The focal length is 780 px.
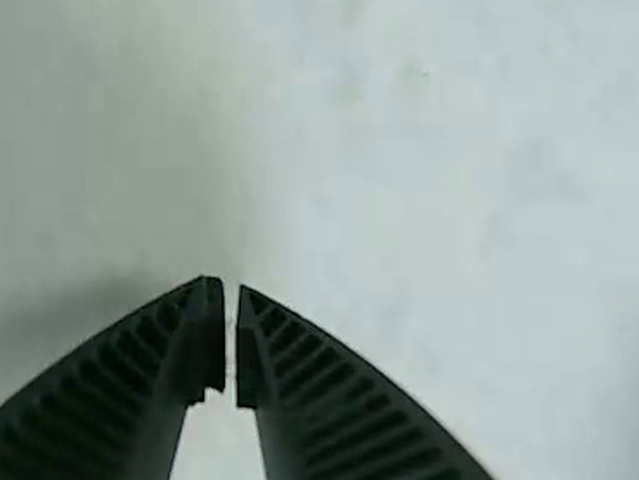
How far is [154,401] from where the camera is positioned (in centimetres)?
10.3

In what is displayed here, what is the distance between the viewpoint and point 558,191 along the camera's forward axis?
0.144 meters

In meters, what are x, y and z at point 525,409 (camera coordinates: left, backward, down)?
(-0.037, -0.146, 0.030)

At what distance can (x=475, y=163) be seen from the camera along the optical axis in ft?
0.461

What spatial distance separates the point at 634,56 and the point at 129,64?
0.091 metres

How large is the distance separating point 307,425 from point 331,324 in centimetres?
4.0

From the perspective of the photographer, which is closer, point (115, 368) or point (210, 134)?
point (115, 368)

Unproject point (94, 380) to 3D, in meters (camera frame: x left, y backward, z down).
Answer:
(0.030, -0.103, 0.019)

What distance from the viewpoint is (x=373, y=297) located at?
138 millimetres

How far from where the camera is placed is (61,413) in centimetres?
9.7

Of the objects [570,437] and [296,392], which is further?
[570,437]

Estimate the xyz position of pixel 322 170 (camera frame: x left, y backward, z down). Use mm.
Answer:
(-1, -134, -12)

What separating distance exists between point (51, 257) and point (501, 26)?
0.287ft

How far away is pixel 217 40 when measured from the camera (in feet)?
0.422

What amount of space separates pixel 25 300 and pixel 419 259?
2.65 inches

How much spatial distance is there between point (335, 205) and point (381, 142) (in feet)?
0.045

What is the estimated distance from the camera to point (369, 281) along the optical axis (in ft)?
0.452

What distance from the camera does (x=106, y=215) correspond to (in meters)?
0.127

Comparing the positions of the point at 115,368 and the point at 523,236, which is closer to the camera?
the point at 115,368

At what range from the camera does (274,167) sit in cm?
13.2
